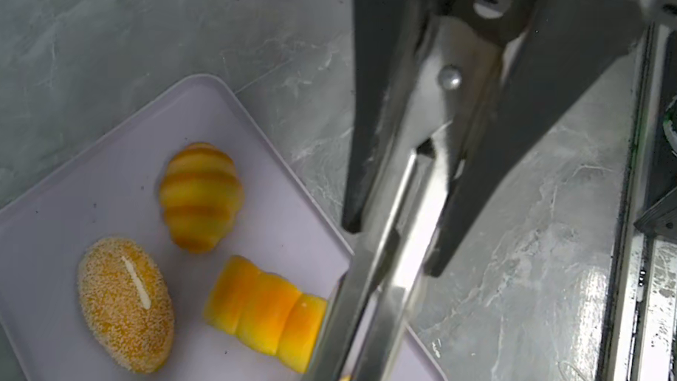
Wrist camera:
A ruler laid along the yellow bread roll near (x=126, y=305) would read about 10.7 cm.
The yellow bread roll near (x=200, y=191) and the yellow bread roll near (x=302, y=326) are 14.3 cm apart.
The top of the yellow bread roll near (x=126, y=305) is 5.4 cm above the work surface.
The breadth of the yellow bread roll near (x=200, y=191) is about 6.5 cm.
